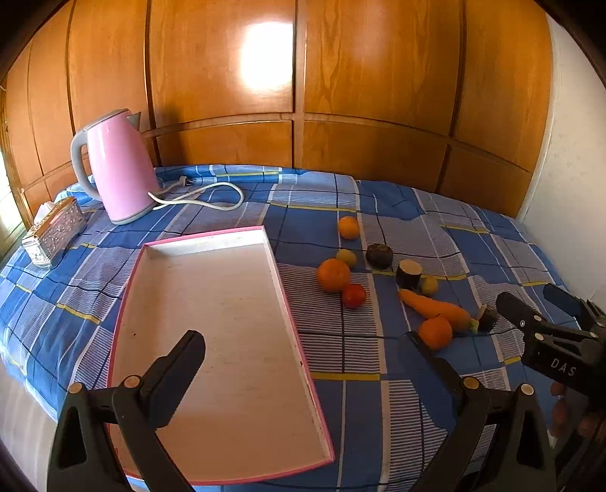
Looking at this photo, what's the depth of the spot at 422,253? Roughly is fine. 355 mm
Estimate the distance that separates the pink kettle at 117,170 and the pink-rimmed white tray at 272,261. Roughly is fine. 387 mm
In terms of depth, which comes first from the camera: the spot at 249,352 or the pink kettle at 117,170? the spot at 249,352
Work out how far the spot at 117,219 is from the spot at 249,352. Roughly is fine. 435 mm
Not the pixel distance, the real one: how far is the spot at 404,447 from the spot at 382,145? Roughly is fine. 571 mm
